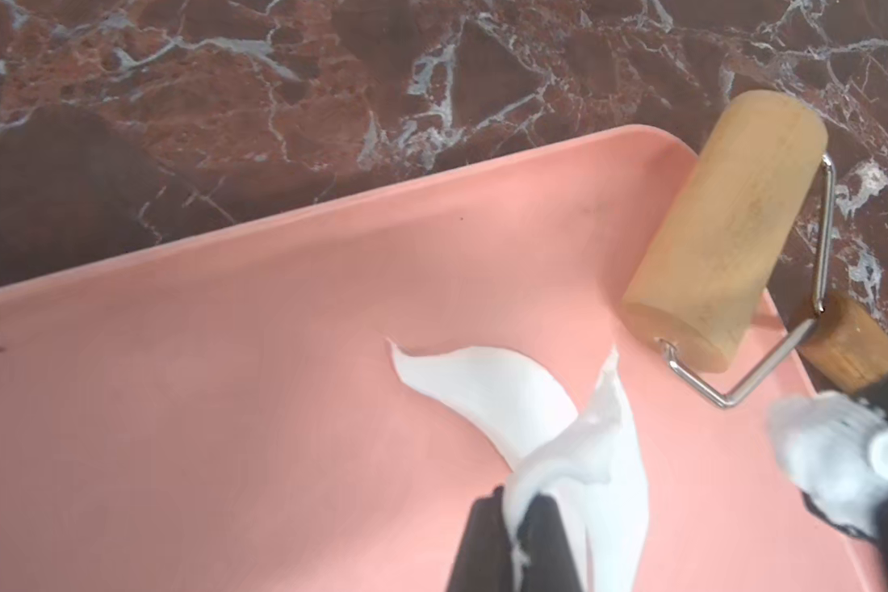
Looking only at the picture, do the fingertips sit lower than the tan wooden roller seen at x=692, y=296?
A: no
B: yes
B
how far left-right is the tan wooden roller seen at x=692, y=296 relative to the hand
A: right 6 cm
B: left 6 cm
A
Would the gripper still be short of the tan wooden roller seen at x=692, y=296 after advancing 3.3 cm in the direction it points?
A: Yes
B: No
A
